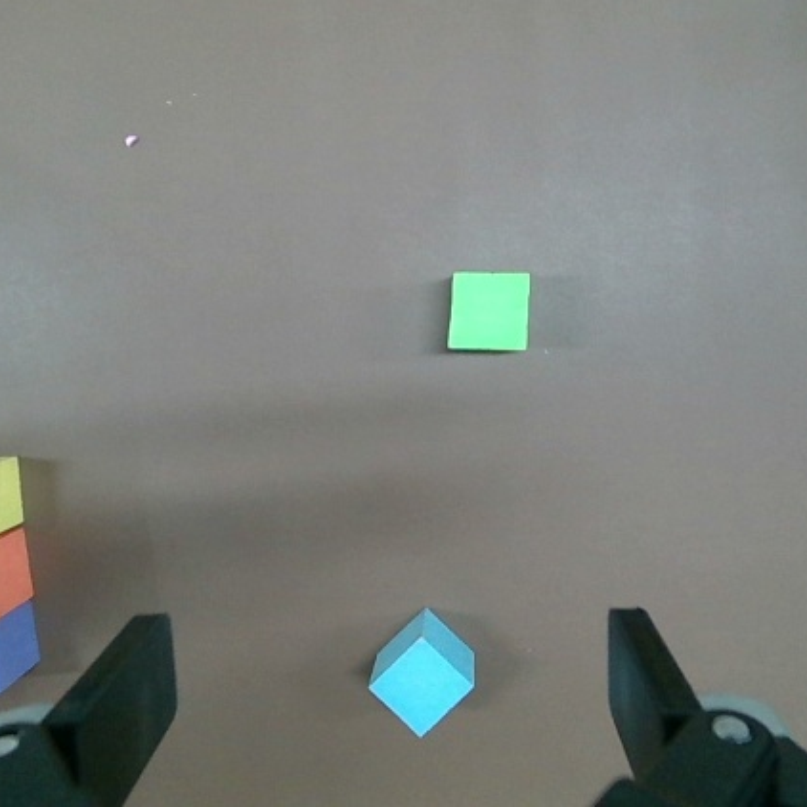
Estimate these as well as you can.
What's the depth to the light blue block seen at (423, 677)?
58.2 cm
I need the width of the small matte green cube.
5.8 cm
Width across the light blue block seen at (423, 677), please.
7.6 cm
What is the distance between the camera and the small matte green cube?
56.2 cm
